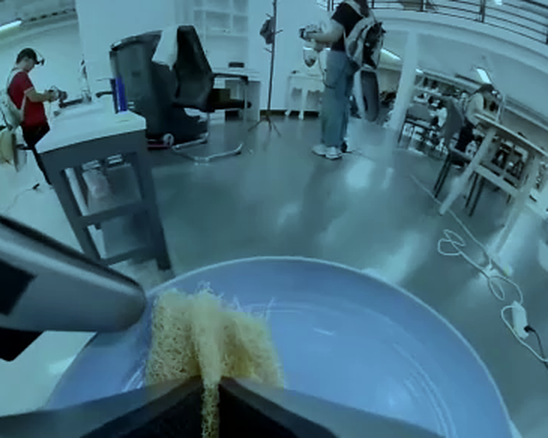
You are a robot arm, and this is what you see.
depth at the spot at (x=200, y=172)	1.58 metres
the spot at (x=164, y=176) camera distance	1.49 metres
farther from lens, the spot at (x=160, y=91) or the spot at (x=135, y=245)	the spot at (x=160, y=91)
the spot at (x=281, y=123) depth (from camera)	3.24 metres
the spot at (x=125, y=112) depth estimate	0.83 metres
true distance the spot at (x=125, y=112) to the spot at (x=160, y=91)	1.08 metres
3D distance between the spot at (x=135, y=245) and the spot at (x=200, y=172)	0.76 metres
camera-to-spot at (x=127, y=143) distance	0.70 metres
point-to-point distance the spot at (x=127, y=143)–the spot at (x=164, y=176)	0.83 metres
